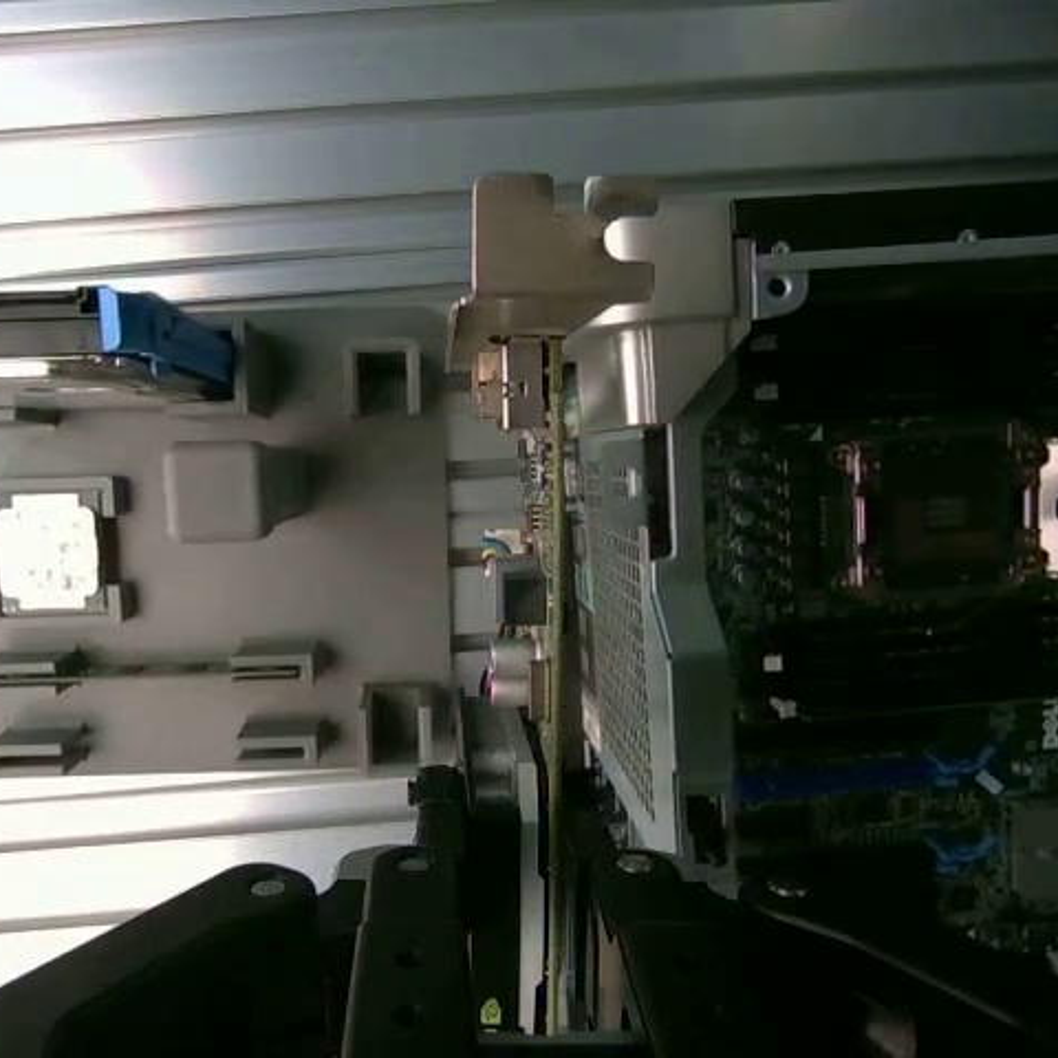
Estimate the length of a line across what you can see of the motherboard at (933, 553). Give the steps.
Actual span ≈ 27.3 cm
Endpoints: (933, 298), (933, 900)
Span in pixels = 900 − 298 = 602 px
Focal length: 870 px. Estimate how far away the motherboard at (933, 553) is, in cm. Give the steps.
Distance = focal length × actual span / span in pixels = 870 × 27.3 / 602 = 39.5 cm
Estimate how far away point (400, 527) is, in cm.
39.2
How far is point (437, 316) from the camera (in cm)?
38.4
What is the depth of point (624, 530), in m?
0.272
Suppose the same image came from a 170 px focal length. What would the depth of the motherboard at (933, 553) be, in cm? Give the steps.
Distance = focal length × actual span / span in pixels = 170 × 27.3 / 602 = 7.7 cm
